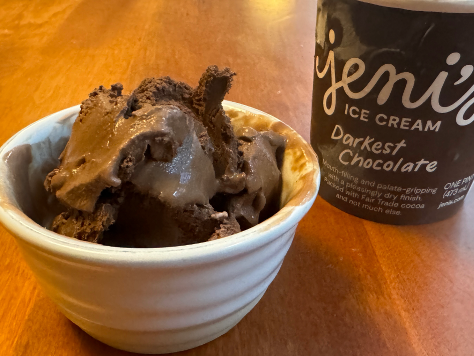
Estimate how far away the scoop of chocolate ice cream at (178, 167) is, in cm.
14.4
